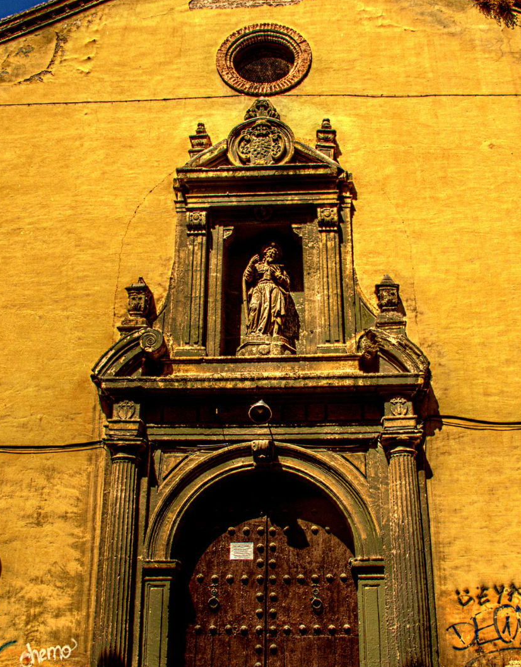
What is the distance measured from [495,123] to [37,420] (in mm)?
5442

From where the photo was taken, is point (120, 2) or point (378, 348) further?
point (120, 2)

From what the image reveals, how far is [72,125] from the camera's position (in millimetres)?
8953

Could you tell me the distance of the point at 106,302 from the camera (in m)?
8.03

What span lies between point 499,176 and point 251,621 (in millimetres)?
4864

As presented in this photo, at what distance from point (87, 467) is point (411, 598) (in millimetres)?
2952

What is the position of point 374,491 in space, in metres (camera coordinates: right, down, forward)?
(0.95, 1.32, 7.00)

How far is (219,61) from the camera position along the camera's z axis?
360 inches

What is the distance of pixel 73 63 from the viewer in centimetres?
930

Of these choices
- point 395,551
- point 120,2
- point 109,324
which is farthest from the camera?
point 120,2

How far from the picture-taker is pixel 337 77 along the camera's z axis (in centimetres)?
897

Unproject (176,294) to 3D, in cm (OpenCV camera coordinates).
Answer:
(-80, -38, 802)

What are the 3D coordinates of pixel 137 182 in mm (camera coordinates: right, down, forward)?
(-1269, -1555, 8583)

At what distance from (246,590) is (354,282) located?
2.98 meters

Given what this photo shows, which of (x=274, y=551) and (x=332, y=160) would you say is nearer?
(x=274, y=551)

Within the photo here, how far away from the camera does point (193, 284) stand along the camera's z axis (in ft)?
26.2

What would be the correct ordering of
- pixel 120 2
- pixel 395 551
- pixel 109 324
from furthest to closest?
pixel 120 2 → pixel 109 324 → pixel 395 551

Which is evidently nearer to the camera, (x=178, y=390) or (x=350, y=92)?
(x=178, y=390)

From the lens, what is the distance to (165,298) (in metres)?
8.04

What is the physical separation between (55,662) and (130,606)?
77 cm

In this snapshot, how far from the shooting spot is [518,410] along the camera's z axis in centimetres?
733

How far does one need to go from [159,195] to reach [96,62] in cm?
196

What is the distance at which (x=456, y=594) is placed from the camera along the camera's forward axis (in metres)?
6.73
